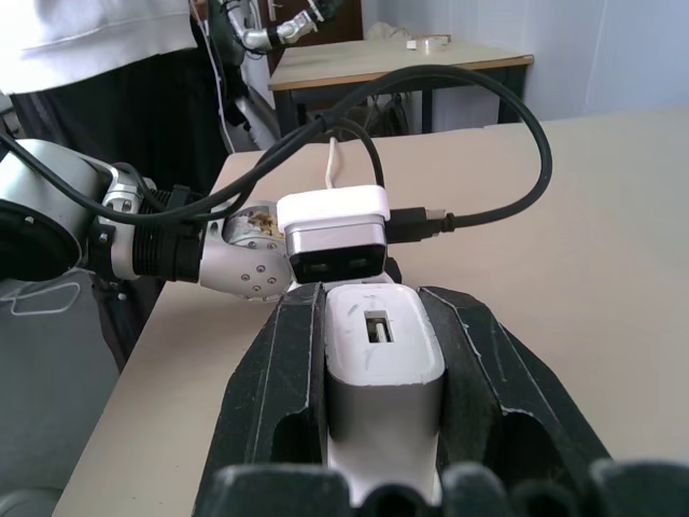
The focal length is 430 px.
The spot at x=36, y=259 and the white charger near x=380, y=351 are 24 cm apart.
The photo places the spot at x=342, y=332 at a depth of 8 cm.
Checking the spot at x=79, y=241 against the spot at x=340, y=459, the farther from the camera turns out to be the spot at x=79, y=241.
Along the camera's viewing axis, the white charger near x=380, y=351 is 8 cm out.
